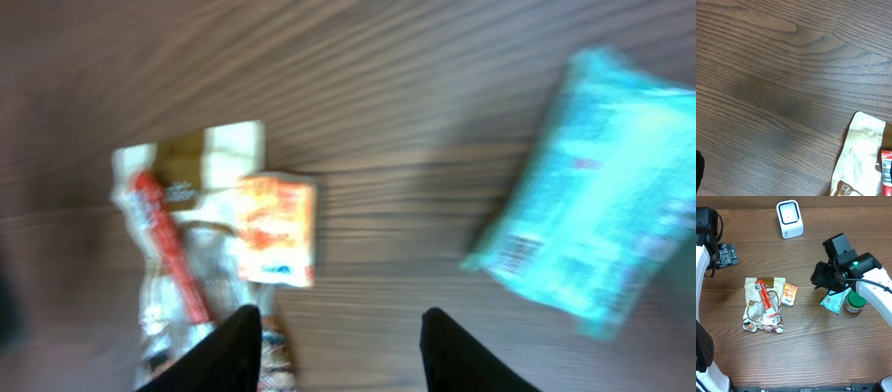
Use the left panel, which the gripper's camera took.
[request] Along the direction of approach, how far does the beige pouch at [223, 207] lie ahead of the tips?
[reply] approx. 159 millimetres
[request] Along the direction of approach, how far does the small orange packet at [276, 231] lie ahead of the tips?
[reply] approx. 129 millimetres
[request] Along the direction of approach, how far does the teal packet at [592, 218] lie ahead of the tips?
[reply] approx. 79 millimetres
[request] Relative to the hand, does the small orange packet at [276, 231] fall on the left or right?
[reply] left
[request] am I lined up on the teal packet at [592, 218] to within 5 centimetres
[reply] no
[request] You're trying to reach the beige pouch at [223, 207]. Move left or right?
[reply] left
